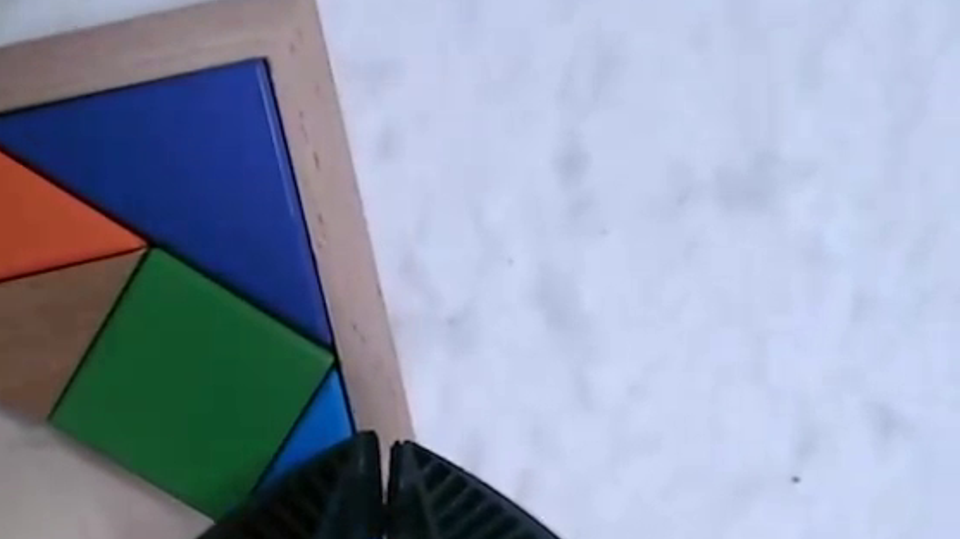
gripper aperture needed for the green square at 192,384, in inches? 1.4 inches.
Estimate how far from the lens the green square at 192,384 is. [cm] 13.7 centimeters.
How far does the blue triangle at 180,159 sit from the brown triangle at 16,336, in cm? 4.2 centimeters.
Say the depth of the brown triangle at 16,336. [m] 0.136 meters.
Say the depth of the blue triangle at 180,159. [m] 0.132 meters.
